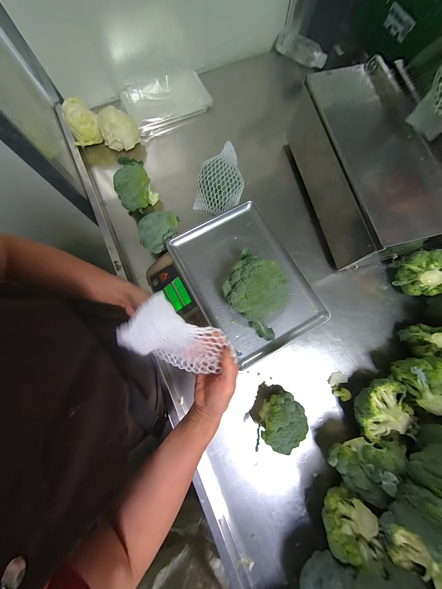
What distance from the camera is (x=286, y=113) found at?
964mm

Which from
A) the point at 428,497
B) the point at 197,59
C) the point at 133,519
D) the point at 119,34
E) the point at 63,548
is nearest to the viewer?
the point at 63,548

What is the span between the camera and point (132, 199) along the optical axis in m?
0.51

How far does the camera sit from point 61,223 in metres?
0.64

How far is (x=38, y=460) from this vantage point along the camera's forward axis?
156mm

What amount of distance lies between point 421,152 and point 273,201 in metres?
0.39

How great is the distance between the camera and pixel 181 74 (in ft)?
2.31

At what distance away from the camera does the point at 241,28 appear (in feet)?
2.60

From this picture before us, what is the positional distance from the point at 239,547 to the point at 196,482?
18.7cm

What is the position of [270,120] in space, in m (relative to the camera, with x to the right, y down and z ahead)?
(0.269, -0.939, 1.018)

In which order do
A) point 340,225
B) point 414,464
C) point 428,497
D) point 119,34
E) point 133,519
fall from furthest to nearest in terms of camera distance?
point 119,34 → point 340,225 → point 414,464 → point 428,497 → point 133,519

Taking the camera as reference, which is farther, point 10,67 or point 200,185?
point 10,67

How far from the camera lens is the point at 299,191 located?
25.95 inches

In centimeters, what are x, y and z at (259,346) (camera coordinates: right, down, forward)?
(8.3, 11.2, 40.8)

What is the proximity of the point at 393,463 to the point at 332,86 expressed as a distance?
89.1 cm

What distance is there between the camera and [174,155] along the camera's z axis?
2.223ft

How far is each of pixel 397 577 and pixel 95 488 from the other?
1.803ft

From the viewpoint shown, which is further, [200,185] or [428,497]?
[200,185]

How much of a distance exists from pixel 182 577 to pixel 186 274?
2.763 ft

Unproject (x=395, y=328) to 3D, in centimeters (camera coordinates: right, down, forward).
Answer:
(49.8, 9.8, 53.8)

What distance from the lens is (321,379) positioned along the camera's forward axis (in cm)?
50.2

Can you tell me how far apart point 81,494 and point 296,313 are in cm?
41.3

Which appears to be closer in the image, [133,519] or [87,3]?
[133,519]
